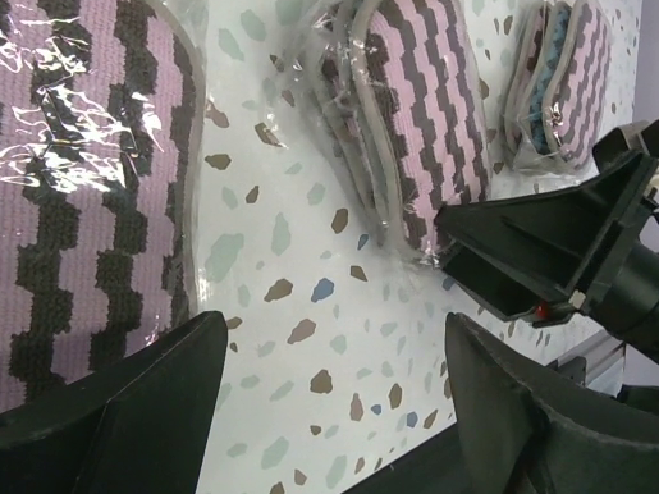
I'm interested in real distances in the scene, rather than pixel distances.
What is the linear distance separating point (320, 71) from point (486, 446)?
200 millimetres

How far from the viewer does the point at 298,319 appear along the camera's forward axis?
282 mm

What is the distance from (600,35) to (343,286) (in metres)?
0.319

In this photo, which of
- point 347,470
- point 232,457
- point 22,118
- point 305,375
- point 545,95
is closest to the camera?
point 22,118

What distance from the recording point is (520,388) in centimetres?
8.6

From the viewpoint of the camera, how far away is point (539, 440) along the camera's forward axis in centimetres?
7.3

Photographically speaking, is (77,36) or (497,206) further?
(497,206)

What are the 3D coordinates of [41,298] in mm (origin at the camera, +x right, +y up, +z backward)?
(-79, -14, -141)

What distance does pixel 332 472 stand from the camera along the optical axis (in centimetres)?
31.6

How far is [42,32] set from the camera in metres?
0.134

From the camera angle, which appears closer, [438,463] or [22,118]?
[22,118]

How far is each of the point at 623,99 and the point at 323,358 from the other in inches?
23.10

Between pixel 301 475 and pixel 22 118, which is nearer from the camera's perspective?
pixel 22 118

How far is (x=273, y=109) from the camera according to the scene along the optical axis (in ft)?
0.833

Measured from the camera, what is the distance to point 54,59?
13.6 cm

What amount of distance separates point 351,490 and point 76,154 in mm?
278

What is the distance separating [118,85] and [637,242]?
0.285 m

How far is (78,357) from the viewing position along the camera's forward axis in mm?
149

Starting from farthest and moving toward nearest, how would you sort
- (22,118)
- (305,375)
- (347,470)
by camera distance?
(347,470)
(305,375)
(22,118)

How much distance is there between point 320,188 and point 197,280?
3.45 inches

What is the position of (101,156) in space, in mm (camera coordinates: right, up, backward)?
(-66, 26, -148)

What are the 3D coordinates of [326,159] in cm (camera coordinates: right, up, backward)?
(-0.1, 5.0, -28.3)

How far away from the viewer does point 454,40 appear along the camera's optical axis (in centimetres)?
27.3
